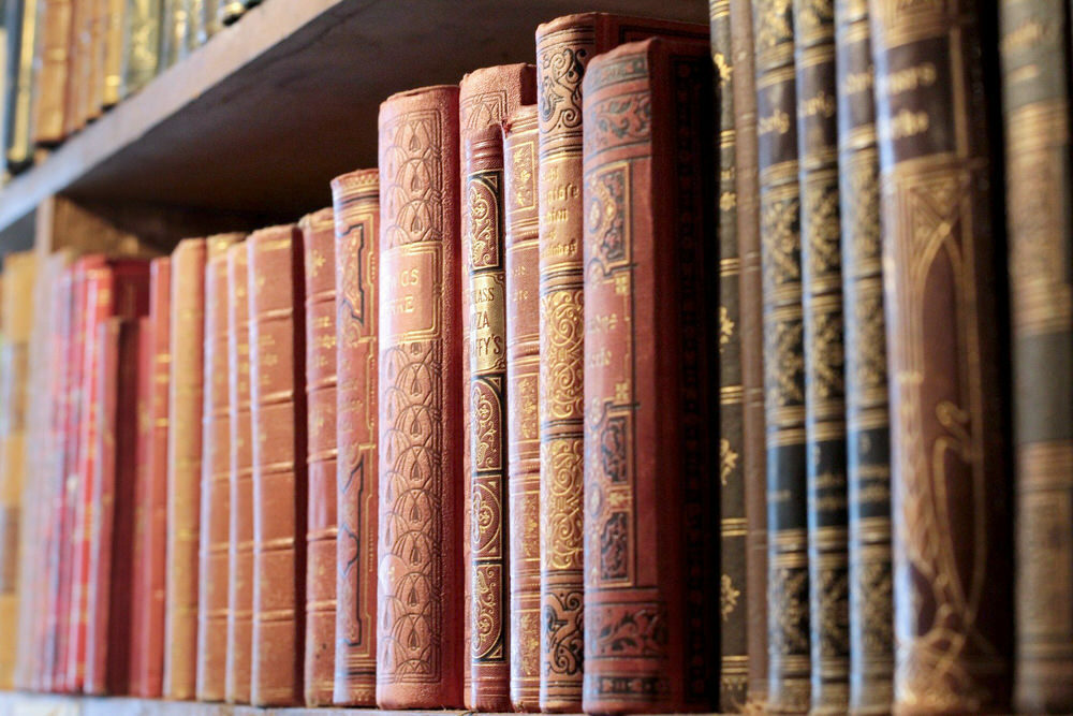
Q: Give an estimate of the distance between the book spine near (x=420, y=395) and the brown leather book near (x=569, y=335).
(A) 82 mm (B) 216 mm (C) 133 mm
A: (A) 82 mm
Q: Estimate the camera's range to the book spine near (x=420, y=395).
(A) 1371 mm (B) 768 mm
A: (B) 768 mm
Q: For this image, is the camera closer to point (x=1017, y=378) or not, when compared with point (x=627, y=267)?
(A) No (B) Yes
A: (B) Yes
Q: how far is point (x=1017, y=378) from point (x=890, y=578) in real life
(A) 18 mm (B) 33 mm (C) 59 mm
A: (C) 59 mm
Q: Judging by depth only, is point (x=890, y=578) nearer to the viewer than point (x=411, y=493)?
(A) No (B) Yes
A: (B) Yes
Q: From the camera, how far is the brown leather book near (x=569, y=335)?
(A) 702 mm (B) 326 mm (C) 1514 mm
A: (A) 702 mm
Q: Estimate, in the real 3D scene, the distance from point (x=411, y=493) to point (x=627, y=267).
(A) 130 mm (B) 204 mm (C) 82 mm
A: (A) 130 mm
